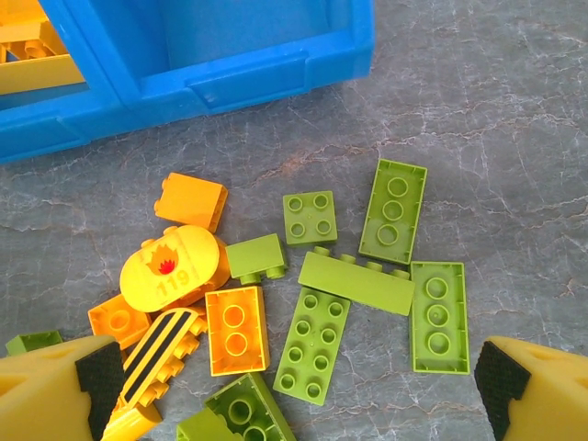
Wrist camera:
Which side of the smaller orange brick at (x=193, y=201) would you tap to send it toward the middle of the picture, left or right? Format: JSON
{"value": "left"}
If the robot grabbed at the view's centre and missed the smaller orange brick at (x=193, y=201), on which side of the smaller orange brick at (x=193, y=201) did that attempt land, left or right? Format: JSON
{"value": "right"}
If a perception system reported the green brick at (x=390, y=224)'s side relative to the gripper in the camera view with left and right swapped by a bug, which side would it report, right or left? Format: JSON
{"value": "left"}
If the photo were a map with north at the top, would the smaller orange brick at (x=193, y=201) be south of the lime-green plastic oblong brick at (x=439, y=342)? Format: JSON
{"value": "no"}
